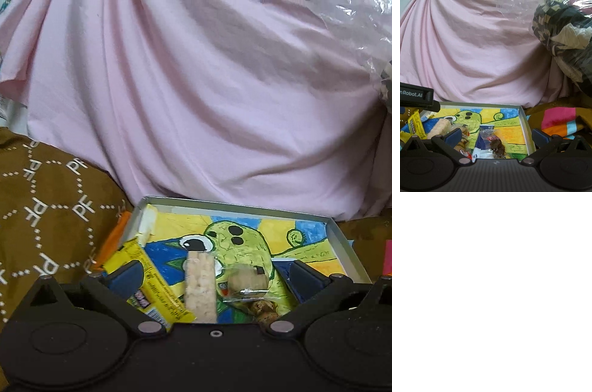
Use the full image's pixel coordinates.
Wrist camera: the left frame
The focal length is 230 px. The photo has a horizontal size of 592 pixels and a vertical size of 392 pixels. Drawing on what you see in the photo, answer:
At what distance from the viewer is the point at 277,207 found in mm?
393

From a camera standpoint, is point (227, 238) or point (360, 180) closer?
point (227, 238)

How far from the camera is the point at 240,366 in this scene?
0.04 meters

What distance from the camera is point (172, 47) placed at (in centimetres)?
33.5

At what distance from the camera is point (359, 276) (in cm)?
25.8

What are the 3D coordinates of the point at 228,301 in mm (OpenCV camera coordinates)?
(37, 127, 250)

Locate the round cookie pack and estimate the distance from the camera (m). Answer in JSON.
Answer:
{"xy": [248, 279], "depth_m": 0.252}

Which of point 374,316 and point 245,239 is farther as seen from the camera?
point 245,239

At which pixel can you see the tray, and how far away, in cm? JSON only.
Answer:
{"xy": [347, 252], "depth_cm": 30.7}

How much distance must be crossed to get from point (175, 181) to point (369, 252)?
347 millimetres

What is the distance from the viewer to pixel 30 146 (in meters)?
0.28

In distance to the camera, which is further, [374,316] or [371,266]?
[371,266]

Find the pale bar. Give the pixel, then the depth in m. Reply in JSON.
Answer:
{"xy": [200, 287], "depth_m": 0.239}

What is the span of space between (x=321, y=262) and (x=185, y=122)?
12.91 inches

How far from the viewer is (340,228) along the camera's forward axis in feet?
1.13

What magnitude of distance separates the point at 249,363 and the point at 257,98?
40.0 cm

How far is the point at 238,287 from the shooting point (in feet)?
0.80

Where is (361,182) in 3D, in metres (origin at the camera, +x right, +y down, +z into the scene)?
(0.358, -0.034, 0.397)

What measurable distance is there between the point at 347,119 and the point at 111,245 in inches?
18.83

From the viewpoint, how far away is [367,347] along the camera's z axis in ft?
0.12
